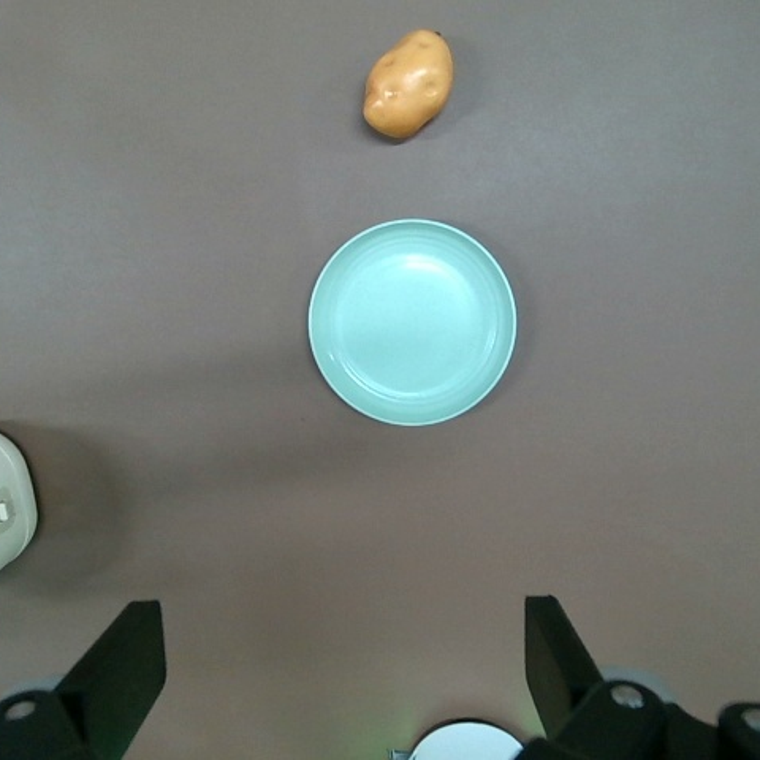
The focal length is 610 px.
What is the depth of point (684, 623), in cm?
66.1
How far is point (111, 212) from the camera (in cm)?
60.1
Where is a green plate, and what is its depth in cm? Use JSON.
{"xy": [410, 315], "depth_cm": 59.6}
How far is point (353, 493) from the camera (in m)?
0.650
